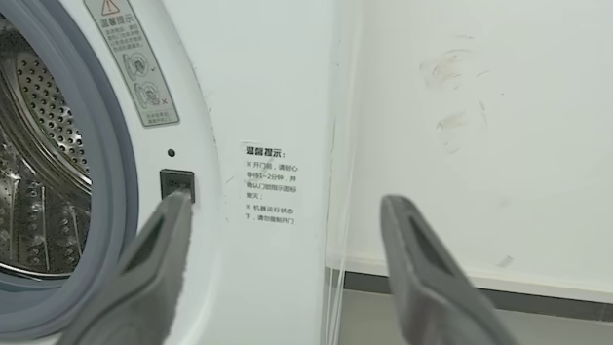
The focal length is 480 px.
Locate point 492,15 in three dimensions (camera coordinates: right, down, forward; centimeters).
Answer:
(30.0, -25.5, 79.9)

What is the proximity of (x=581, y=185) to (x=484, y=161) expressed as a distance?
171 millimetres

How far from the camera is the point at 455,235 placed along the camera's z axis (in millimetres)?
940

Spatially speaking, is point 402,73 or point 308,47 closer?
point 308,47

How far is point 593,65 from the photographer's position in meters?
0.803

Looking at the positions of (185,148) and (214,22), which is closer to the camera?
(214,22)

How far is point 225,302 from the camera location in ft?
1.035

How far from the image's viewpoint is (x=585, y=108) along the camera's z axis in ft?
2.717

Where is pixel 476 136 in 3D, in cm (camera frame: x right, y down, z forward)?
(29.9, -6.3, 87.2)

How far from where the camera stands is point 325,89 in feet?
0.831

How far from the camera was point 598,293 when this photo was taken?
925 mm

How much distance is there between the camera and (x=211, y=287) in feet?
1.047

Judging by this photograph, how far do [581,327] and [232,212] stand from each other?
0.909 meters

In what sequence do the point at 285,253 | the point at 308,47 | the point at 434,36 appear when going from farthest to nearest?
the point at 434,36 > the point at 285,253 > the point at 308,47

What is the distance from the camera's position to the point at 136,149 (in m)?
0.305

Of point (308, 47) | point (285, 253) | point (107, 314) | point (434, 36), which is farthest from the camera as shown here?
point (434, 36)

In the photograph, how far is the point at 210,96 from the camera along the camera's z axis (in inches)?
10.35

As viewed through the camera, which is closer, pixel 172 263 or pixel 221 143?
pixel 172 263

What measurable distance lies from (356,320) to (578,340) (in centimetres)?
41.3

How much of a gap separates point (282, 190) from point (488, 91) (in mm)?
667

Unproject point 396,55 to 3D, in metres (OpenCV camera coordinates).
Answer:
(0.153, -0.203, 0.845)

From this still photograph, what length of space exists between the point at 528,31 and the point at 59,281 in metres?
0.770

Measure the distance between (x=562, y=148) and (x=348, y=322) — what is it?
0.495 meters
